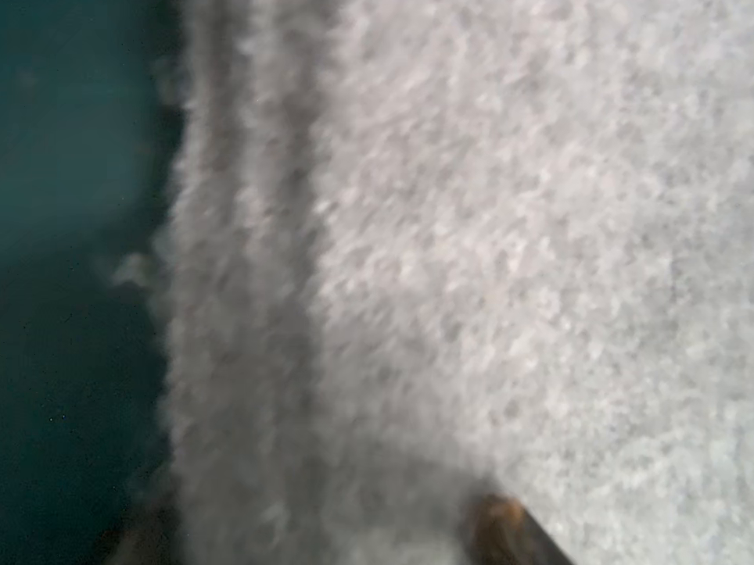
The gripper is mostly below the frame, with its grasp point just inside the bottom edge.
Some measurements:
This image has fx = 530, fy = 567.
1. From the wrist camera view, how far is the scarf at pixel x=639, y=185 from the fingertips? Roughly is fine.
0.08 meters
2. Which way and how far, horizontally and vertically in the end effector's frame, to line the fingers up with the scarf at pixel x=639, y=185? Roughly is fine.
right by 0.06 meters; up by 0.05 meters
